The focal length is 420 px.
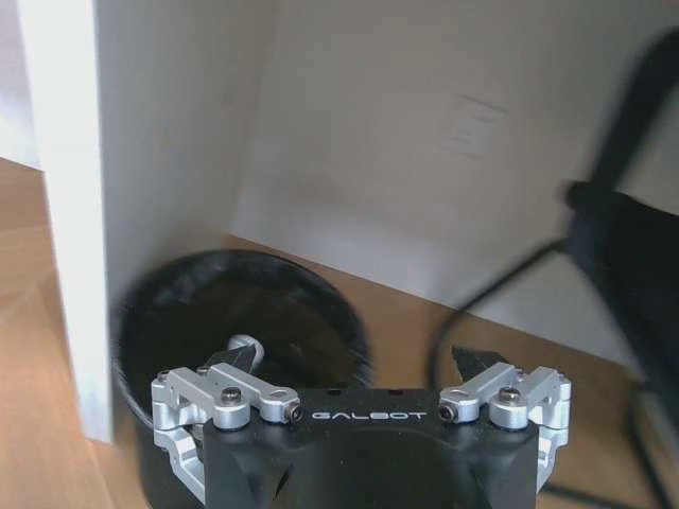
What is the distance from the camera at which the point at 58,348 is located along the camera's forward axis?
1.990 ft

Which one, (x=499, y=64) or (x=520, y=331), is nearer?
(x=499, y=64)

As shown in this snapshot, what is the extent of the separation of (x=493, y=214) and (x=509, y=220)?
1.21 inches

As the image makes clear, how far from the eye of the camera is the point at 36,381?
565 millimetres

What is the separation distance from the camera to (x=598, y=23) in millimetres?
596

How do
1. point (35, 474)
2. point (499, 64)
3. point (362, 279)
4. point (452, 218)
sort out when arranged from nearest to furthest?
point (35, 474) < point (499, 64) < point (452, 218) < point (362, 279)

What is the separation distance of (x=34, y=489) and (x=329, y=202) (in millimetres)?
613

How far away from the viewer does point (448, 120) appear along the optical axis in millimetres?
689

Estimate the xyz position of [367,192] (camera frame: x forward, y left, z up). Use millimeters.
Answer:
(798, -64, 125)

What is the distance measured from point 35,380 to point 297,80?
59.0cm

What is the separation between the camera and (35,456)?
49.9 cm

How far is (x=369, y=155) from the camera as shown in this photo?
74.6cm

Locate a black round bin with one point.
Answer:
(244, 338)

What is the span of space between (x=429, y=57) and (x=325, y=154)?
0.235 metres

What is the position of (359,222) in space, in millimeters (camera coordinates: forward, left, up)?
(844, -50, 72)

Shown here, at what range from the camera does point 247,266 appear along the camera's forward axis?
0.426 meters

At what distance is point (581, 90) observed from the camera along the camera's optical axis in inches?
25.22

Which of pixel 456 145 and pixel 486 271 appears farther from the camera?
pixel 486 271
